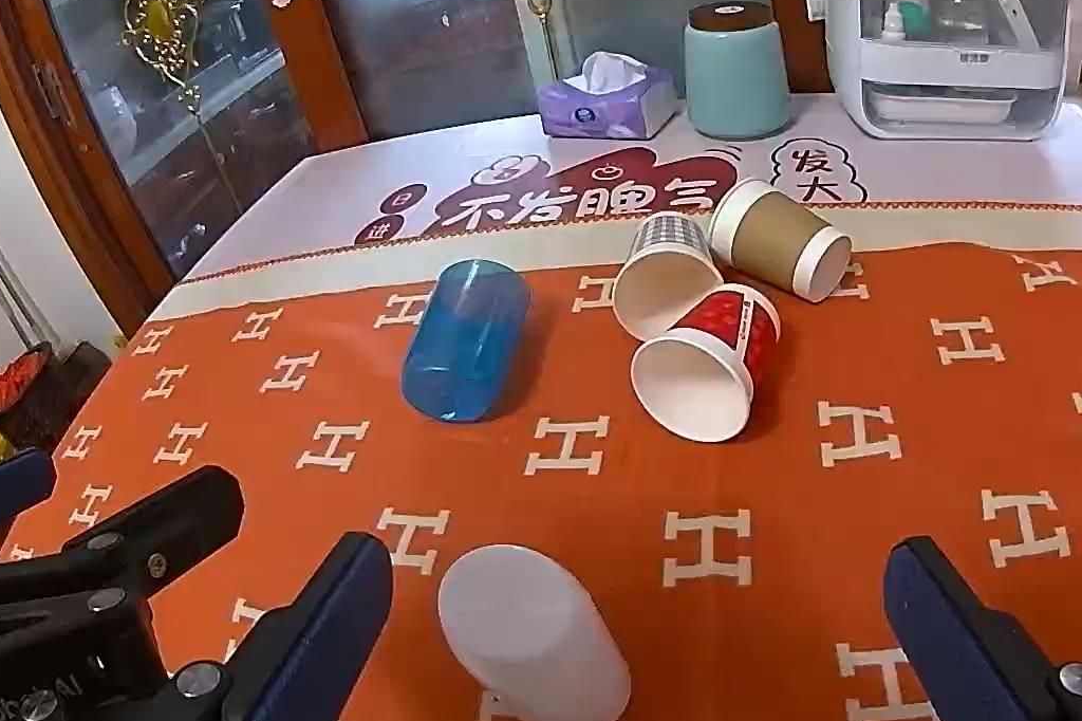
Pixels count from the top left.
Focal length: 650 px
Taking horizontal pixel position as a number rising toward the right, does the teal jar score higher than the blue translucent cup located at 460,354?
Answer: yes
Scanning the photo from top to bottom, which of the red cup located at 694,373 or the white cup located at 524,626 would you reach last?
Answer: the white cup
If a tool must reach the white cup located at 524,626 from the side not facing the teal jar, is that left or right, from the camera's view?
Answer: left
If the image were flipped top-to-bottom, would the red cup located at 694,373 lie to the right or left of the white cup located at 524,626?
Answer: right
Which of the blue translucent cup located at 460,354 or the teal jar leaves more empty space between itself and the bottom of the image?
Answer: the teal jar
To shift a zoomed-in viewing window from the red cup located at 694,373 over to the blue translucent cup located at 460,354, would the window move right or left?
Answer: left
